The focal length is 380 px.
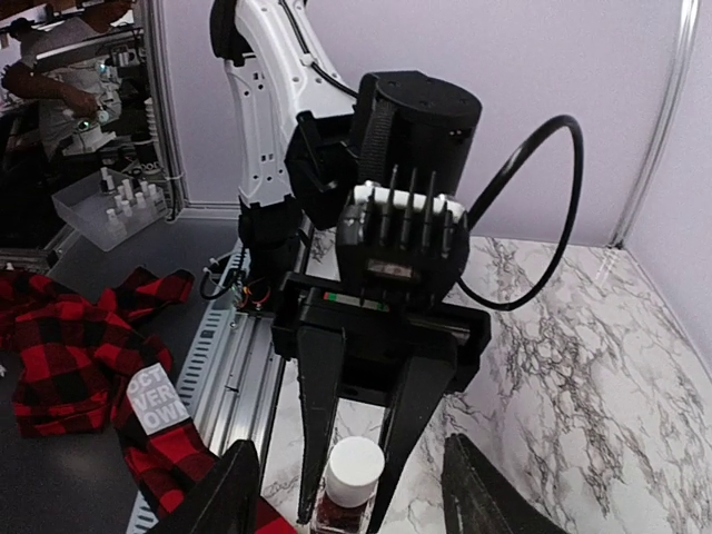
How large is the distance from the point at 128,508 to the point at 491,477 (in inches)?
16.09

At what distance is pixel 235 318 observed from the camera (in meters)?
0.53

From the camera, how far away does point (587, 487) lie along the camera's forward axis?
1.084ft

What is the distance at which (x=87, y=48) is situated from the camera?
659mm

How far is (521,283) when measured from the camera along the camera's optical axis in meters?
0.62

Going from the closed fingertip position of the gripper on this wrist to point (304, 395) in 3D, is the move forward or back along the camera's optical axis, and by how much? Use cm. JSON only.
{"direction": "forward", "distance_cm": 4.8}

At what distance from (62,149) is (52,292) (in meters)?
0.89

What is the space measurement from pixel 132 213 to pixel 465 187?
0.66m

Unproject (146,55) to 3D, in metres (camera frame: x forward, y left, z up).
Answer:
(0.578, 0.374, 0.390)

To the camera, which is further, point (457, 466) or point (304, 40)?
point (304, 40)

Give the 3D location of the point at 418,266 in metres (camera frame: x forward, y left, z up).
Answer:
(0.100, -0.019, -0.001)

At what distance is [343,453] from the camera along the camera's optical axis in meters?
0.10

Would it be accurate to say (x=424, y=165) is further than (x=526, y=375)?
No

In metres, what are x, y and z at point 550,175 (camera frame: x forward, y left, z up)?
(0.706, -0.422, 0.183)

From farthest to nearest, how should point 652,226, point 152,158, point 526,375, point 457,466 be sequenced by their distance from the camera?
point 152,158
point 652,226
point 526,375
point 457,466

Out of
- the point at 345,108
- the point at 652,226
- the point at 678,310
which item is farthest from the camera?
the point at 652,226

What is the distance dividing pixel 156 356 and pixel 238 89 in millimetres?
318

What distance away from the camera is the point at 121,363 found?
38.8 centimetres

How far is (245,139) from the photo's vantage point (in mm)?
446

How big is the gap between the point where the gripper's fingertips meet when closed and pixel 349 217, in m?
0.06

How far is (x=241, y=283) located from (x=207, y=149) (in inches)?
12.30

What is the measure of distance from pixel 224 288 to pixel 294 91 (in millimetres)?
340

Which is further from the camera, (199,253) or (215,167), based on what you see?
(215,167)

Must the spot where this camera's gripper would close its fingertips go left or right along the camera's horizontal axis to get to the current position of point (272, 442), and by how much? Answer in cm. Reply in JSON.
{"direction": "left", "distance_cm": 8.3}

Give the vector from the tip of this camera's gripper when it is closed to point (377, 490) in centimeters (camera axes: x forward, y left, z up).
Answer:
(3.3, -1.1, -3.3)

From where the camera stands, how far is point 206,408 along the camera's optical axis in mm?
414

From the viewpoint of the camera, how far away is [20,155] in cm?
213.0
